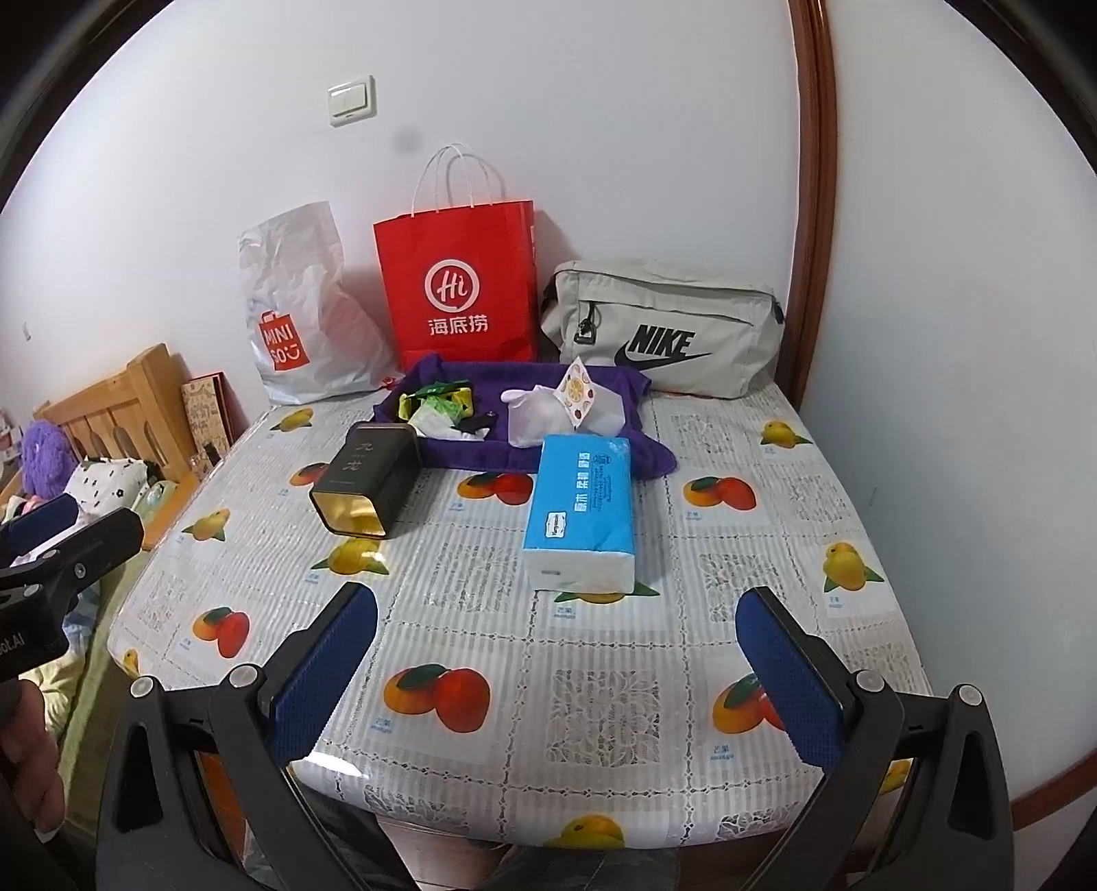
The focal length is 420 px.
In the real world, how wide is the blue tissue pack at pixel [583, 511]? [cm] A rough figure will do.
9 centimeters
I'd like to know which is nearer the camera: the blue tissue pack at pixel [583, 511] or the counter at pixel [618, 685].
The counter, by the look of it.
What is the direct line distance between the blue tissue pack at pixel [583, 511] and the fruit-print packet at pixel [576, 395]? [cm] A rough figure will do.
The distance is about 18 centimeters.
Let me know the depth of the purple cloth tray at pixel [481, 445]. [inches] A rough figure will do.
It's 18 inches away.
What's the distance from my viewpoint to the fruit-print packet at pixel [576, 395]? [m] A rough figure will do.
Estimated at 0.48 meters.
